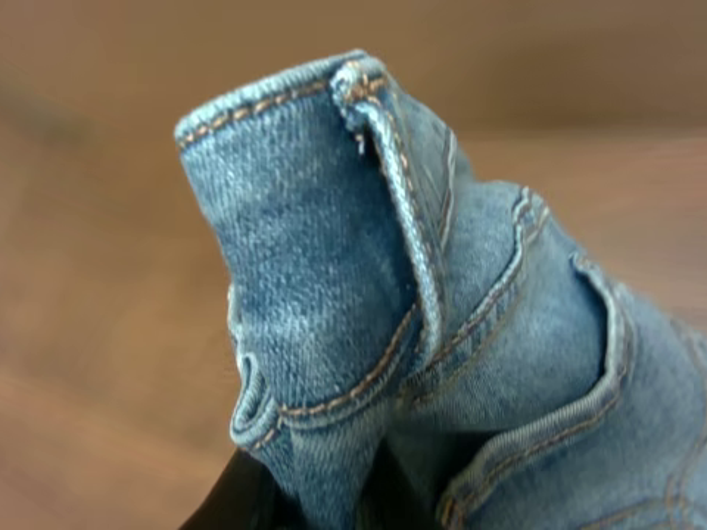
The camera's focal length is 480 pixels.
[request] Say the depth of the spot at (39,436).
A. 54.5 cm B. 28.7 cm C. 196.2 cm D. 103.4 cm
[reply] A
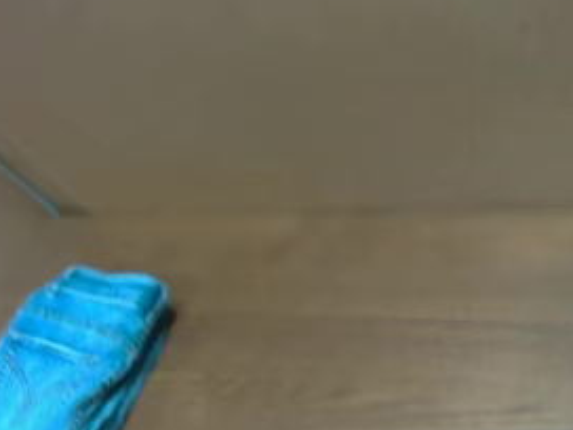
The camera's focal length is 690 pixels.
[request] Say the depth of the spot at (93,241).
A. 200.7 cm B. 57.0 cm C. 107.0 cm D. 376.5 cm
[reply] C
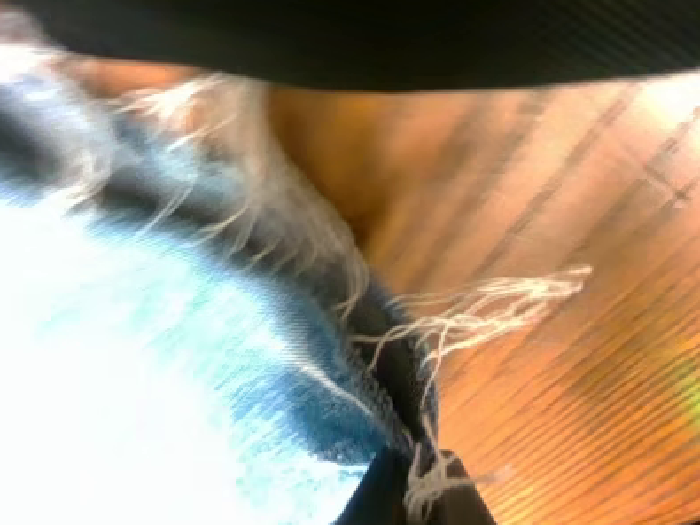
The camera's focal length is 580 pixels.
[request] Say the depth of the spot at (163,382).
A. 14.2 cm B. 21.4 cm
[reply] A
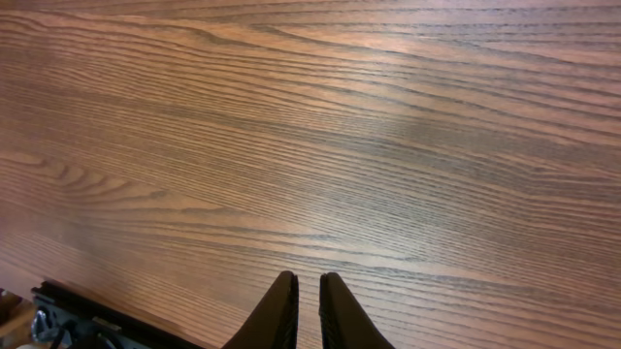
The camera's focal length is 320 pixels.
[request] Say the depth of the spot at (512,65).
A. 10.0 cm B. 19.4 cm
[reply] B
